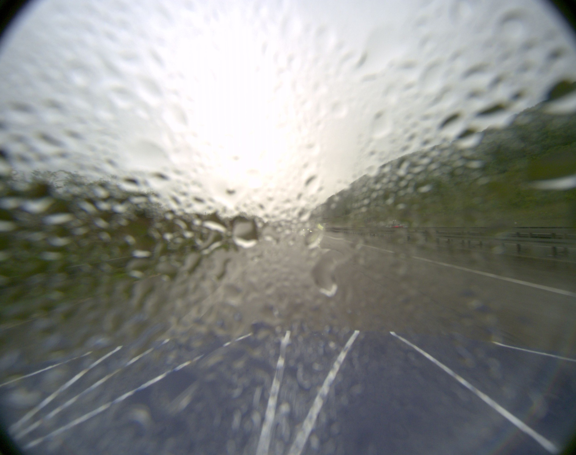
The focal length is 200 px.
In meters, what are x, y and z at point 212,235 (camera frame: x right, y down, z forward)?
(-9.53, 0.66, 25.20)

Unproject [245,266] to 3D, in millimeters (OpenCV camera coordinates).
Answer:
(-1931, 1631, 9043)

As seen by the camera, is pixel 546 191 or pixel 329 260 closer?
pixel 329 260

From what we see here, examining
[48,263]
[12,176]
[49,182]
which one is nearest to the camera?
[48,263]

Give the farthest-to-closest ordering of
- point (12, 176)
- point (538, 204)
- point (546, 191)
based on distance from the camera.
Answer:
point (546, 191) → point (538, 204) → point (12, 176)

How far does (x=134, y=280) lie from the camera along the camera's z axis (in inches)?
271

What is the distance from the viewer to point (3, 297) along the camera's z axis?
3671 mm

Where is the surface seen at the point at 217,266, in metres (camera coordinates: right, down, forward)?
(-3.18, 1.66, 9.03)

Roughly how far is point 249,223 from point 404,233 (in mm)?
38444

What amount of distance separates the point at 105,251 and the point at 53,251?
2.00 metres

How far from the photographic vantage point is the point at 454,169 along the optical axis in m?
77.7

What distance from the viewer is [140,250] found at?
485 inches

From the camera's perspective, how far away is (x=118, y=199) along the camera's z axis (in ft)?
50.1

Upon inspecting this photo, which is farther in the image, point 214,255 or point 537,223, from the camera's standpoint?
point 537,223

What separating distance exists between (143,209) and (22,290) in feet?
53.7

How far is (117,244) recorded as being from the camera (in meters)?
11.6

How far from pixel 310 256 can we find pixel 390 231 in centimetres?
1816

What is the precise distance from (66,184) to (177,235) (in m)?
7.61

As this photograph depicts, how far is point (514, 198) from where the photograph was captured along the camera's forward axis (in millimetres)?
35752

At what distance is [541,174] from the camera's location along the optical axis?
134 ft

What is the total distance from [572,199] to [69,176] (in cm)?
5454

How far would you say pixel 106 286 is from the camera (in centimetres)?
644

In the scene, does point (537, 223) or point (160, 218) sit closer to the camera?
point (160, 218)
